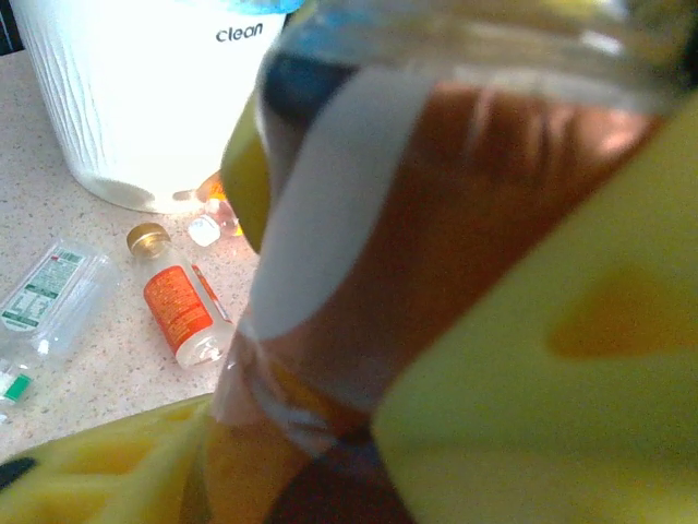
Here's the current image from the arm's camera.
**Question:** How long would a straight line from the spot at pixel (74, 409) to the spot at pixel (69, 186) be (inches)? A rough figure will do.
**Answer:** 11 inches

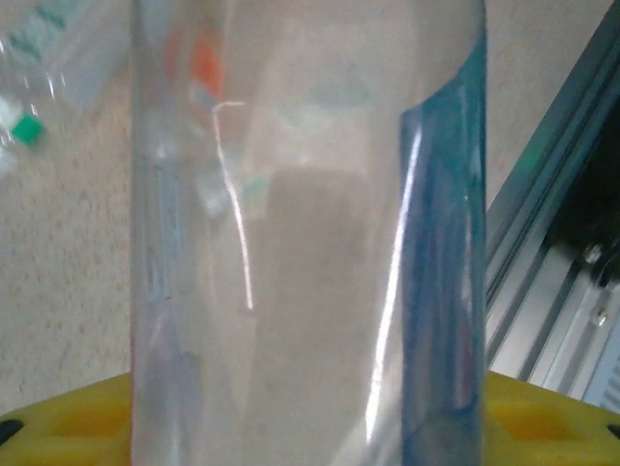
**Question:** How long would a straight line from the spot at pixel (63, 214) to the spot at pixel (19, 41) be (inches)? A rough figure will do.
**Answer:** 5 inches

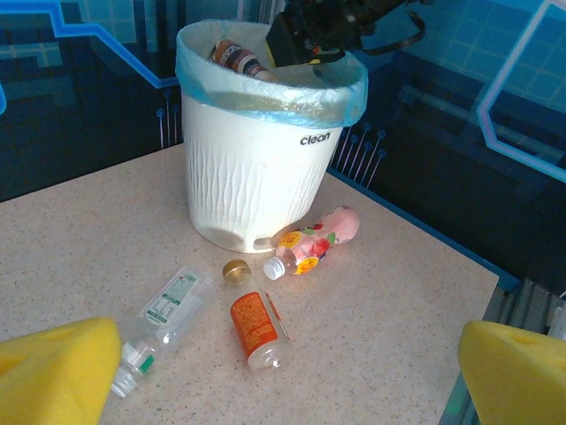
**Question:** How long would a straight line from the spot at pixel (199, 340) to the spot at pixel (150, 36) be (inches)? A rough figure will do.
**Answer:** 21 inches

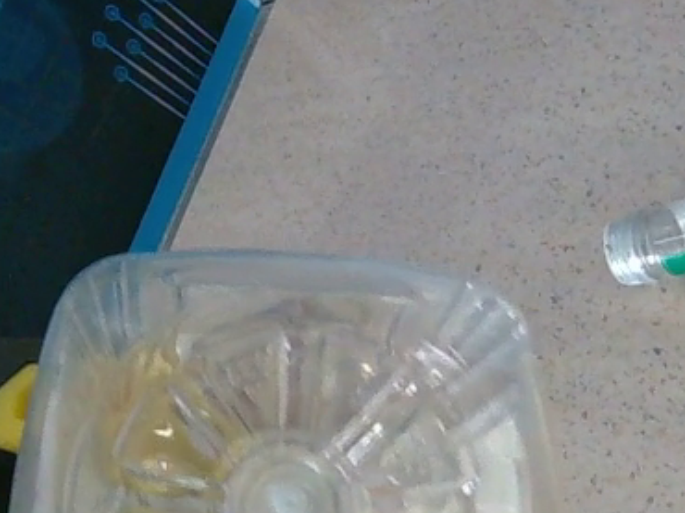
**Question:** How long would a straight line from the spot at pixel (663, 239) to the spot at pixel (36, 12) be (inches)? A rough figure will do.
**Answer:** 27 inches

